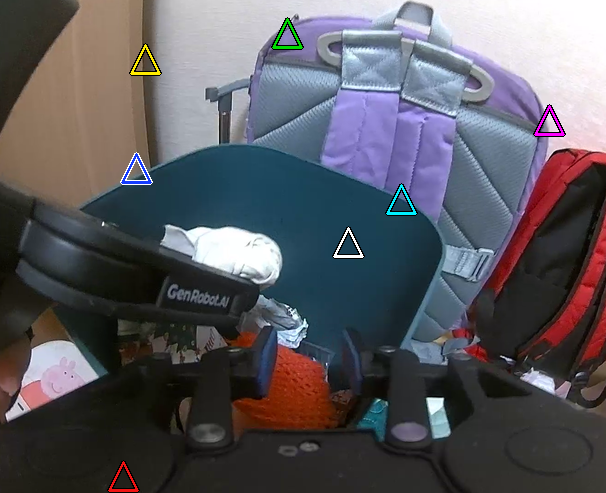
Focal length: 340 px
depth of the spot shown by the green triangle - 272 millimetres
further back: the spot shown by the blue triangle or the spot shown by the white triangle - The spot shown by the blue triangle
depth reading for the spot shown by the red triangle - 40 millimetres
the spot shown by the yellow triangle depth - 572 millimetres
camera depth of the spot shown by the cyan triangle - 255 millimetres
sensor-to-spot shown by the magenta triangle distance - 363 millimetres
